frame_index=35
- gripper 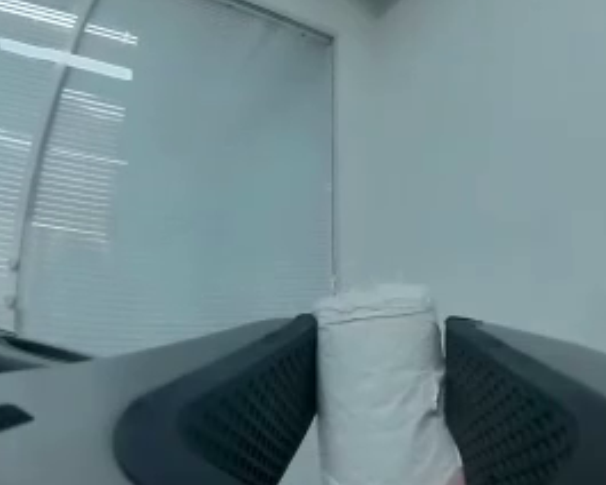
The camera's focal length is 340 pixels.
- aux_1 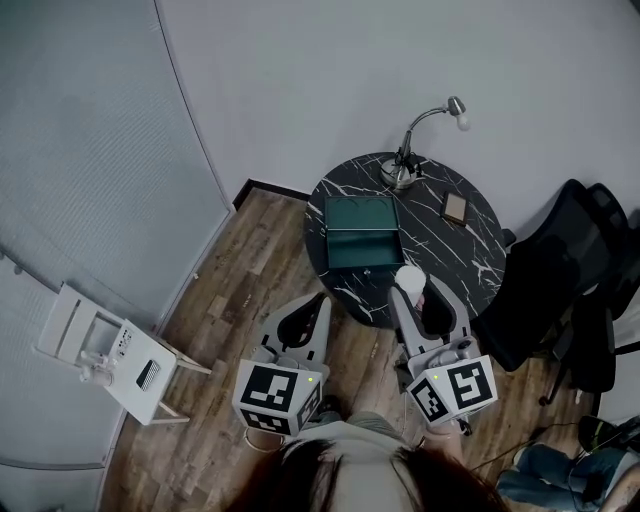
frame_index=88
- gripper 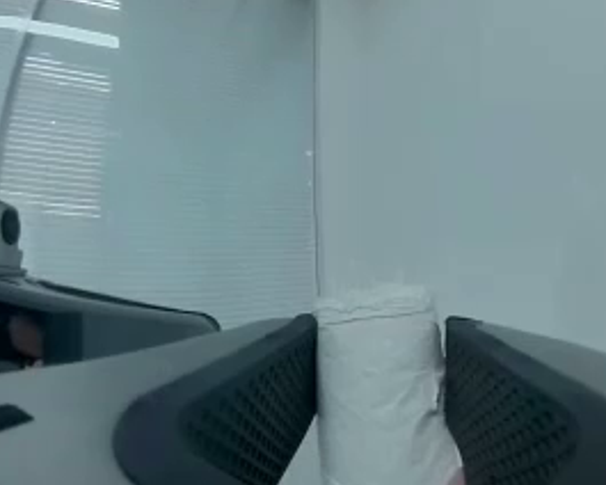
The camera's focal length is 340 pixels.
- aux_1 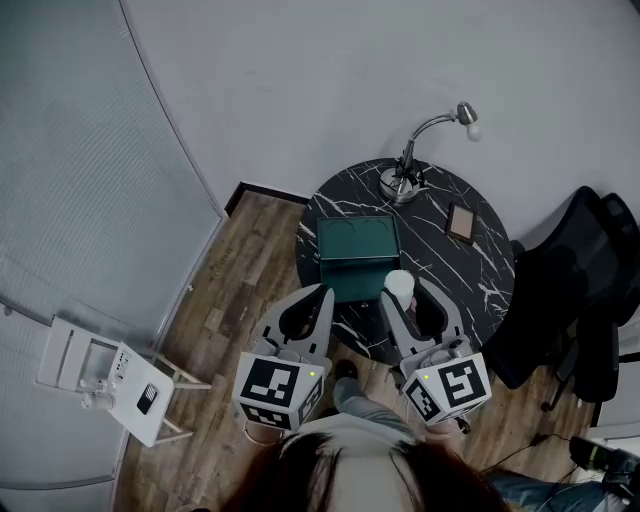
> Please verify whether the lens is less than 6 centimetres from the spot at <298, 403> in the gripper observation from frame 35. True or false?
False
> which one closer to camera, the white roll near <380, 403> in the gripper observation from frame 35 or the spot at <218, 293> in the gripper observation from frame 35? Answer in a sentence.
From the camera's viewpoint, the closer of the white roll near <380, 403> in the gripper observation from frame 35 and the spot at <218, 293> in the gripper observation from frame 35 is the white roll near <380, 403> in the gripper observation from frame 35.
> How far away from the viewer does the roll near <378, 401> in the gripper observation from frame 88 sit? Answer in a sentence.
The depth of the roll near <378, 401> in the gripper observation from frame 88 is 11 centimetres.
